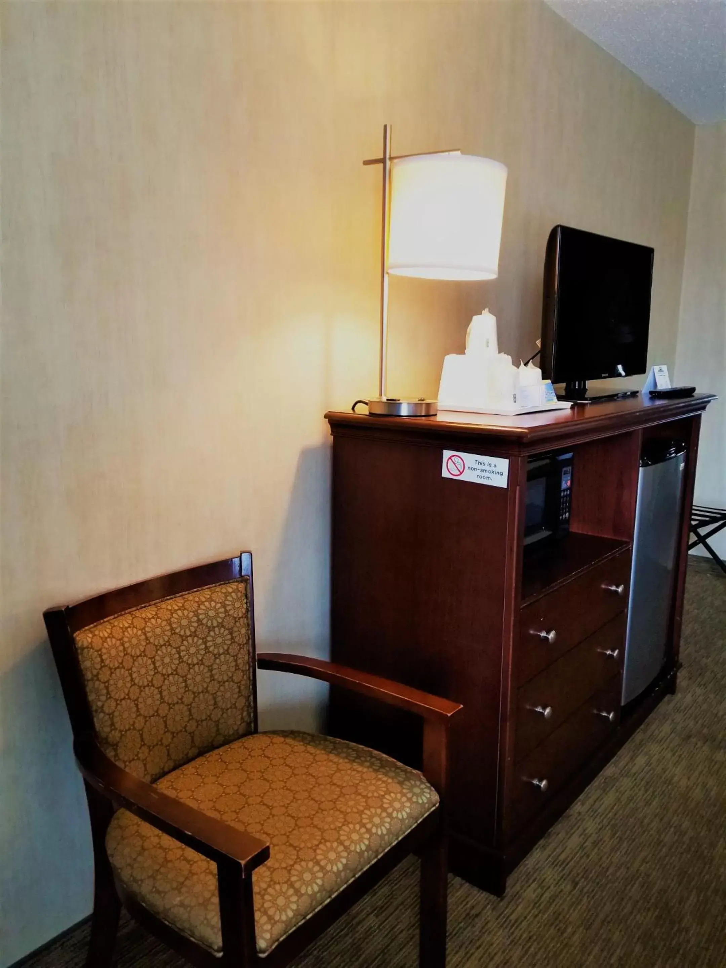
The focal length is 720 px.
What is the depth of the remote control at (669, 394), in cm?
256.2
